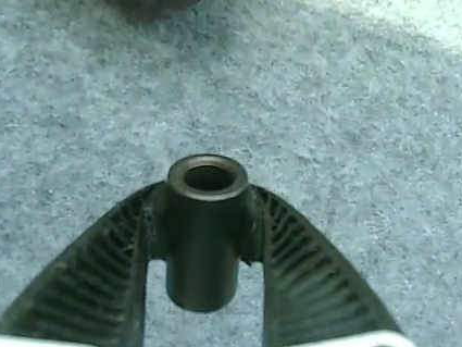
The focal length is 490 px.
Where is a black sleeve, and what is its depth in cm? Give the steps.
Pixel: (202, 236)
Edge pixels: (151, 233), (261, 233)
Apparent size = 261 - 151 = 110 px
Physical size: about 2.4 cm
Distance = focal length * physical size / apparent size = 490 * 2.4 / 110 = 10.7 cm
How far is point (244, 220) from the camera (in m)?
0.112
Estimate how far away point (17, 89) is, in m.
0.183
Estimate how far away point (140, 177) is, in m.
0.188
